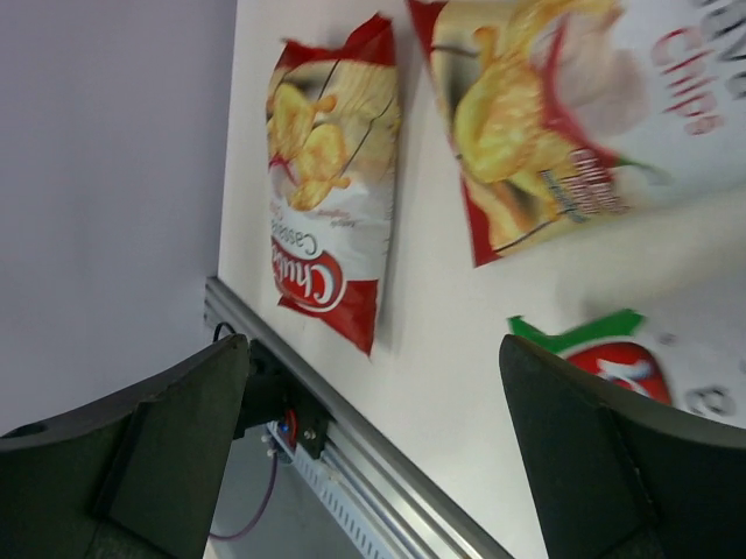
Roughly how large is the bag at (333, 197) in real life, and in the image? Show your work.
Real span: about 23.3 cm
Edges: (333, 50), (333, 328)
Apparent span = 328 - 50 = 278 px
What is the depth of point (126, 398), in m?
0.092
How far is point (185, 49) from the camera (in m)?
0.647
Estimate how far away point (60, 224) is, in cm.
63.5
